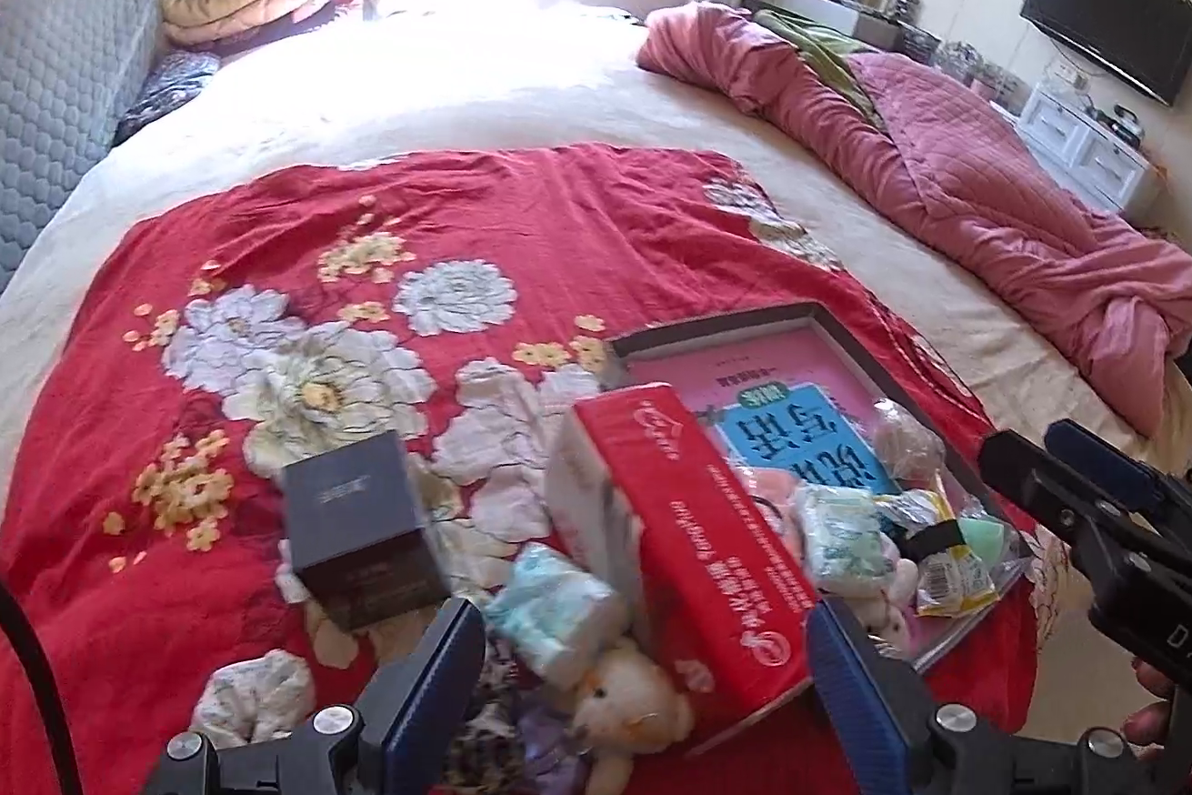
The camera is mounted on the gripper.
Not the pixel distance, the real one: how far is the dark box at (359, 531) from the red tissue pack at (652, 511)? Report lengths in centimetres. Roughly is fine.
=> About 14 cm.
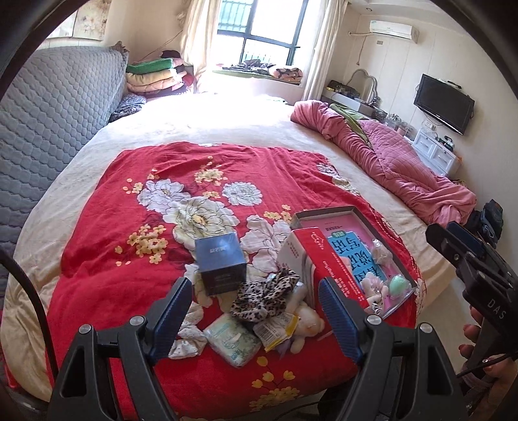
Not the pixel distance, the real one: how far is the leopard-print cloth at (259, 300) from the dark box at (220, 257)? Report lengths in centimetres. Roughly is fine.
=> About 9 cm.
